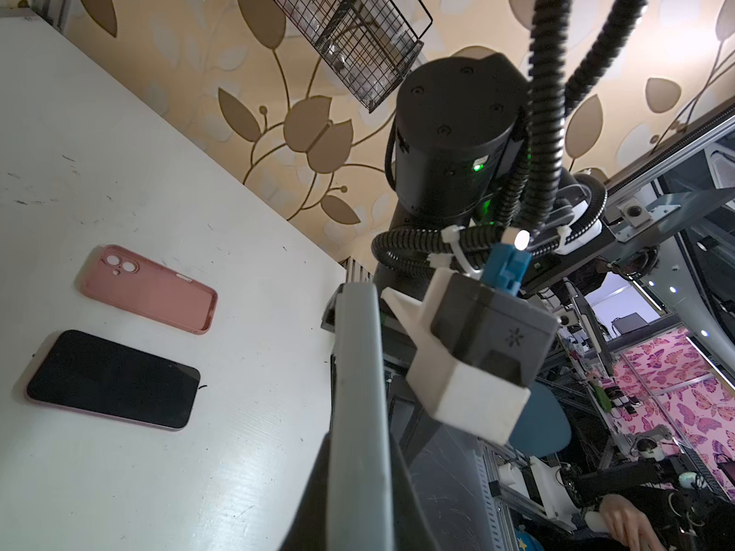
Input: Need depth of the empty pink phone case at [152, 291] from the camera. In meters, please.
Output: 0.404 m
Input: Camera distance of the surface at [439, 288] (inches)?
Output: 5.0 in
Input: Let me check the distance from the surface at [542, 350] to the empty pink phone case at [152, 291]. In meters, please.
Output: 0.459 m
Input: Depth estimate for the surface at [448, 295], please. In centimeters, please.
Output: 12.1 cm
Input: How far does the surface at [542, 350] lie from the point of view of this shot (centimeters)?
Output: 10.3 cm
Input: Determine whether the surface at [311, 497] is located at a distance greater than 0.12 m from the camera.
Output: no
